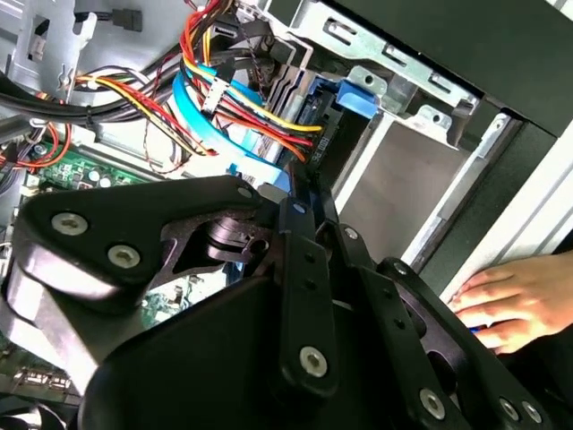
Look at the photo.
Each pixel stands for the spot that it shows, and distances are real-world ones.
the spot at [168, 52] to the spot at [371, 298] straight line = 25.1 cm
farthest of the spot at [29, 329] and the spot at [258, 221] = the spot at [258, 221]
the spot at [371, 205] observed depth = 27.1 cm
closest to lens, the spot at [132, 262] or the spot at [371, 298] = the spot at [132, 262]
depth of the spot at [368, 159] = 16.3 cm
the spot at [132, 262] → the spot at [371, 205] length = 22.4 cm
